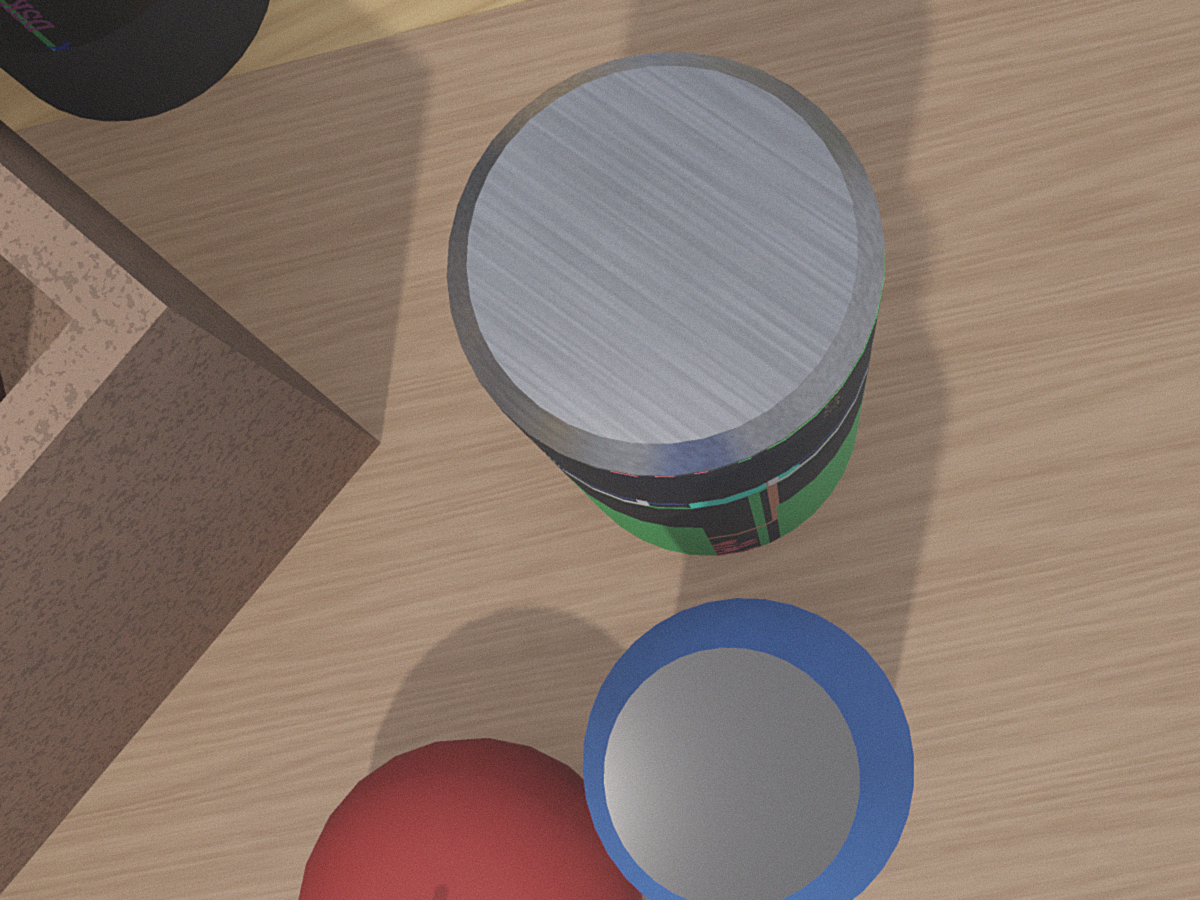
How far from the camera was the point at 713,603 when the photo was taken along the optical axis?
0.741 ft

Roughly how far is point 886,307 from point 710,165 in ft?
0.42

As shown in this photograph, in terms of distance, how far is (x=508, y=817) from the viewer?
0.28 meters

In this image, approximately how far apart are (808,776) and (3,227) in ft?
0.51

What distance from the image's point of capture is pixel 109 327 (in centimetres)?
23.4

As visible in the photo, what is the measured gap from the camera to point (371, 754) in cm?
33.8

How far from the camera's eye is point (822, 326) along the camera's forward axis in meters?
0.22

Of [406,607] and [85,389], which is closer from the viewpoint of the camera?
[85,389]

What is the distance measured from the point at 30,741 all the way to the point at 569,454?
14.6 cm

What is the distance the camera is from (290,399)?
0.962 feet

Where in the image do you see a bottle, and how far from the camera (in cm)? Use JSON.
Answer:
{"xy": [748, 758], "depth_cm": 17.7}

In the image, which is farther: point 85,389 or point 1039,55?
point 1039,55

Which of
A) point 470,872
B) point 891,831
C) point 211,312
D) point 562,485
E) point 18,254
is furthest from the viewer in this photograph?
point 562,485

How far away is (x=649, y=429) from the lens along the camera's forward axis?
0.22 meters

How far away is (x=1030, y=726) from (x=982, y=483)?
0.05 m

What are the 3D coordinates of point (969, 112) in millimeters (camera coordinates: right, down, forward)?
(85, -77, 345)

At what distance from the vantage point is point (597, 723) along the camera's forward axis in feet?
0.72

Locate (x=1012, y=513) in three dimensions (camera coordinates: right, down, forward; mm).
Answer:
(90, 14, 328)
